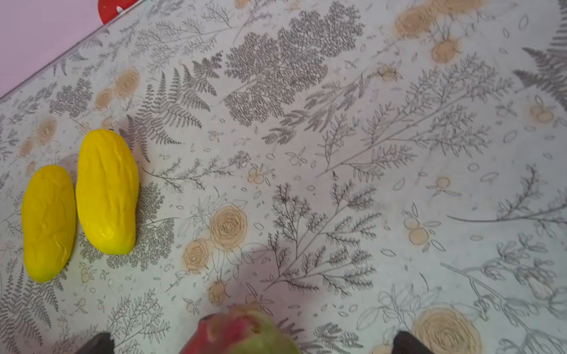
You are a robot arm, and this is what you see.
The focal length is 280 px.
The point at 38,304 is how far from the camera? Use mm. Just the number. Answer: 299
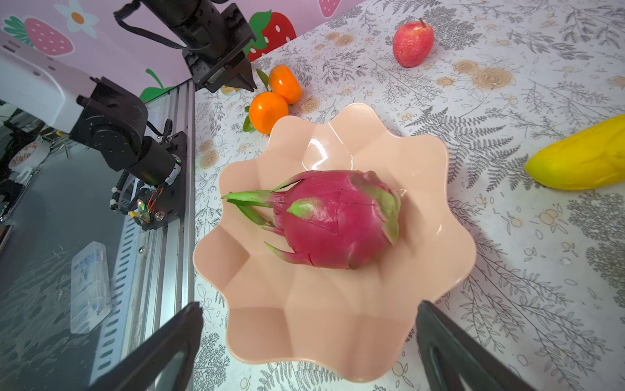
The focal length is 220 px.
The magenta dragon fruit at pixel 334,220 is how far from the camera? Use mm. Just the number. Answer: 170
